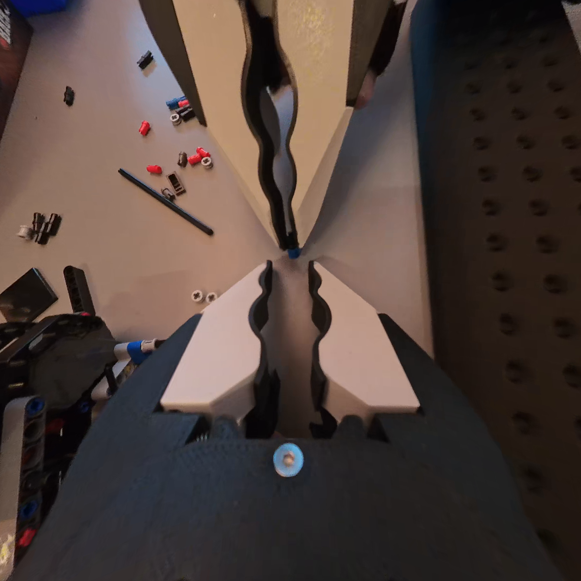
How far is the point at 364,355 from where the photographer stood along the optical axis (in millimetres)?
77

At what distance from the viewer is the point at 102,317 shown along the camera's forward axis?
0.16m

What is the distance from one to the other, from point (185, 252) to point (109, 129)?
0.455 feet

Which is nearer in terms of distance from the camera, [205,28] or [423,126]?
[205,28]

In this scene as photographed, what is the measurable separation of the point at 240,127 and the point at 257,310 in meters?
0.08

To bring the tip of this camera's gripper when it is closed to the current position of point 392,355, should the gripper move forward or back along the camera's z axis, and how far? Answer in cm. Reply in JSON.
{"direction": "back", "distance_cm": 7.5}

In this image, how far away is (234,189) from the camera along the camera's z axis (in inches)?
6.96

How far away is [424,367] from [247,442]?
0.05m

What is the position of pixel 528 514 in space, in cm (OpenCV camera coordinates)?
(9.7, 9.1, 9.9)

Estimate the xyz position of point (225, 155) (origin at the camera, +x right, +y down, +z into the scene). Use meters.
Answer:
(-0.029, -0.061, 0.110)

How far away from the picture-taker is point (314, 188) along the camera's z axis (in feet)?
0.36

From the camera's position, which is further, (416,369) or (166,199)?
(166,199)

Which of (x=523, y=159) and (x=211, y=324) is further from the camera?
(x=523, y=159)

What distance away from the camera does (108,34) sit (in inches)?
9.26

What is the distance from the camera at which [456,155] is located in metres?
0.15

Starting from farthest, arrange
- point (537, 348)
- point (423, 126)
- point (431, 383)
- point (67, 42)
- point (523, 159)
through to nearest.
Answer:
1. point (67, 42)
2. point (423, 126)
3. point (523, 159)
4. point (537, 348)
5. point (431, 383)

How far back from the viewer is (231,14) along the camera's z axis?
0.275 feet

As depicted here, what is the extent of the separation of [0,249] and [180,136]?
0.520 feet

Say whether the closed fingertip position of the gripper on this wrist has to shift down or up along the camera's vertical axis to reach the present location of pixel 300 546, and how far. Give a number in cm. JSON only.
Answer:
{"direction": "down", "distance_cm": 5.6}

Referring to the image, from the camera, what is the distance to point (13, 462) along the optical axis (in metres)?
0.08

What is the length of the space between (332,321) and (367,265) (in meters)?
0.08

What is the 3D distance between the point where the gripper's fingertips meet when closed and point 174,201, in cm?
10.3

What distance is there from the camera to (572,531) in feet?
0.31

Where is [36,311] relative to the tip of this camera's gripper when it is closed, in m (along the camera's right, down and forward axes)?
(-0.170, 0.030, 0.011)

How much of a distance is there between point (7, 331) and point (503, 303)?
0.23 meters

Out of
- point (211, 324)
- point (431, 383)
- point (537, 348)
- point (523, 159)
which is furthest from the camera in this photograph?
point (523, 159)

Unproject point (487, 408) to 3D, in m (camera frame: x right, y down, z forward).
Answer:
(0.090, 0.054, 0.112)
